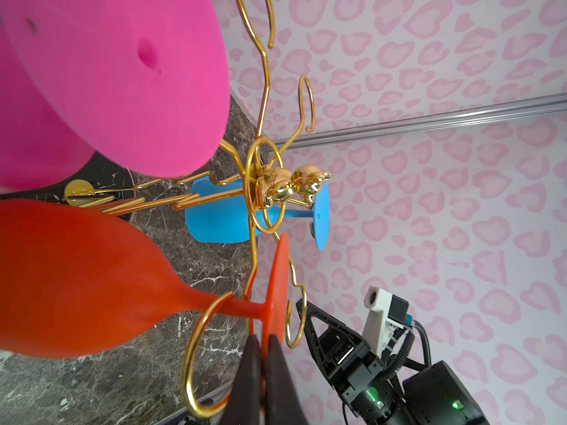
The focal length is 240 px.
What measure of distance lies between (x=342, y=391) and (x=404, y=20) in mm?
615

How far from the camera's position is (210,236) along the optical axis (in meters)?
0.302

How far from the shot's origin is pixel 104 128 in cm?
6.0

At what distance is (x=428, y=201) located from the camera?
0.718 meters

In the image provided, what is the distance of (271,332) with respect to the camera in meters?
0.091

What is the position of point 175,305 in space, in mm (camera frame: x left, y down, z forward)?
(55, 44, 116)

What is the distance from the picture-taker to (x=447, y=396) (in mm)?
299

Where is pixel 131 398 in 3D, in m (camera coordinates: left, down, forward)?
(0.252, 0.287, 0.370)

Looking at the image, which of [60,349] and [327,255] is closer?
[60,349]

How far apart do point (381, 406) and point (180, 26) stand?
1.313 ft

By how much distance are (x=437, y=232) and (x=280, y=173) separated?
676mm

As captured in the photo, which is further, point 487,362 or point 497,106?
point 497,106

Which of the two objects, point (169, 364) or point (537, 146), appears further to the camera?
point (537, 146)

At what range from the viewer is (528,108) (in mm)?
666

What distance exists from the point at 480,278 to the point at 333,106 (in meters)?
0.568

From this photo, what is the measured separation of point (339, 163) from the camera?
2.751 ft

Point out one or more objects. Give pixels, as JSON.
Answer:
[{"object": "pink glass", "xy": [113, 80]}, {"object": "orange wine glass", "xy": [57, 275]}]

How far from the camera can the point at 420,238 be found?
70.5 centimetres
